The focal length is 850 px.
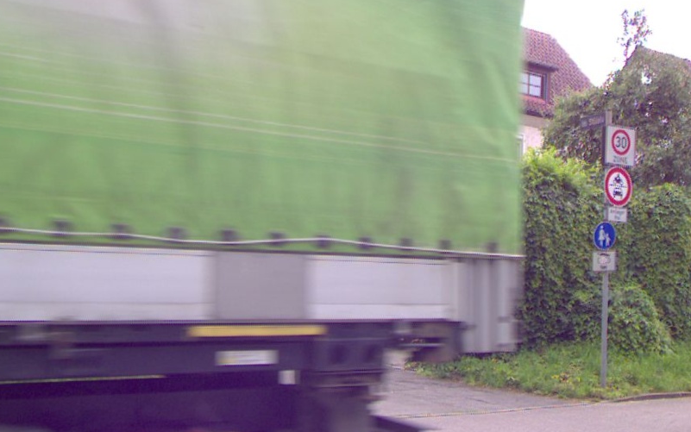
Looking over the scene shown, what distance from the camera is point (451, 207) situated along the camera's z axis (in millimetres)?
3550

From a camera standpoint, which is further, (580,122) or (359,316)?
(580,122)

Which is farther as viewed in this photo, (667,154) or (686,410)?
(667,154)

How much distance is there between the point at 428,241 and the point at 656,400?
9831 mm

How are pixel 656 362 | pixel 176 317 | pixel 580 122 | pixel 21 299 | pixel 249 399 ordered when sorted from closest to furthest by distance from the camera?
pixel 21 299 < pixel 176 317 < pixel 249 399 < pixel 580 122 < pixel 656 362

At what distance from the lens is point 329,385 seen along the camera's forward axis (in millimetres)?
3867

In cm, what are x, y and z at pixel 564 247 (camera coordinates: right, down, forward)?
(100, 14, 386)

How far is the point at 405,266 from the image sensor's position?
3413mm

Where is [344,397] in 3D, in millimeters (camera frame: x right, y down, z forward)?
(-5, 832, 4015)

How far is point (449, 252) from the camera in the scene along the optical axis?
11.6 ft

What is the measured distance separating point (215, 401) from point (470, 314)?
3.72 ft

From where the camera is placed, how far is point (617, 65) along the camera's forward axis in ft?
13.4

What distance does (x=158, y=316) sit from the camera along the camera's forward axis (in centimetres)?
284

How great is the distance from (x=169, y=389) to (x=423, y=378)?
1.24m

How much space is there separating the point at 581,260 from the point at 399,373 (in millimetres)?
988

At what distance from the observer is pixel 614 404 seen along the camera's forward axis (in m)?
11.6

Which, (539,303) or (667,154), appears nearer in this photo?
(539,303)

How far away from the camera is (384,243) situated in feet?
11.0

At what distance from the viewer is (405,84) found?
348cm

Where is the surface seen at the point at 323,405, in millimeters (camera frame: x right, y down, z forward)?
(-100, 801, 3680)

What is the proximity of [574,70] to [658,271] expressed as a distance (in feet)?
44.0

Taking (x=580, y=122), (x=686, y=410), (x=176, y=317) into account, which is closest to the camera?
(x=176, y=317)

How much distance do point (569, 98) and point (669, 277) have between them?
1350 centimetres
